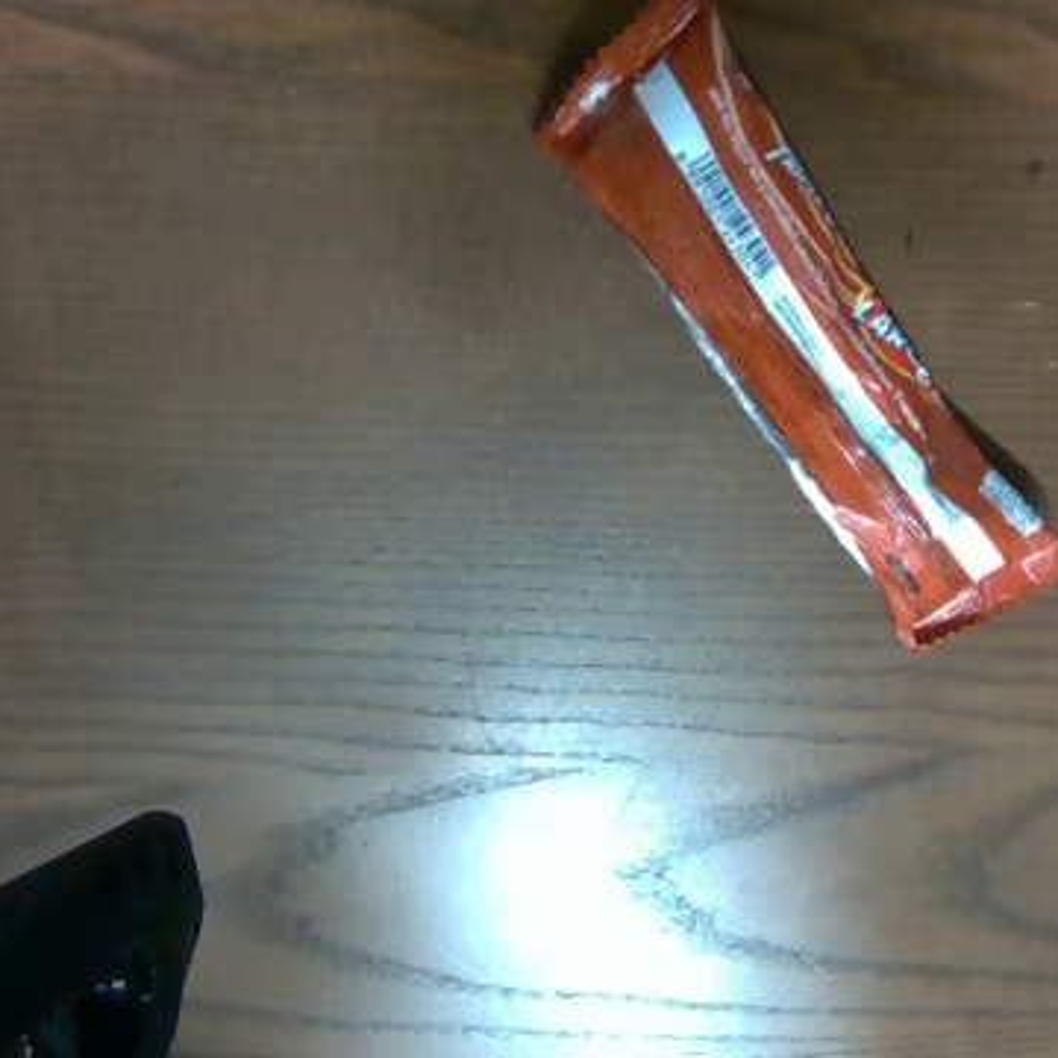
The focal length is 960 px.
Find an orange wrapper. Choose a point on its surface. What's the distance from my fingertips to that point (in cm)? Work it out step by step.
Where the fingertips would meet: pixel (647, 869), depth ≈ 9.5 cm
Orange wrapper: pixel (659, 127), depth ≈ 22.9 cm
Ahead = object depth - fingertip depth = 22.9 - 9.5 = 13.4 cm
Right of the fingertips ≈ 0.2 cm
Down from the fingertips ≈ -13.1 cm
Straight-line distance = √(ahead² + right² + down²) = √(13.4² + 0.2² + (-13.1)²) = 18.7 cm
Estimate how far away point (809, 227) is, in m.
0.240
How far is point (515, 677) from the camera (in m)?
0.262
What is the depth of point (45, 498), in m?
0.237
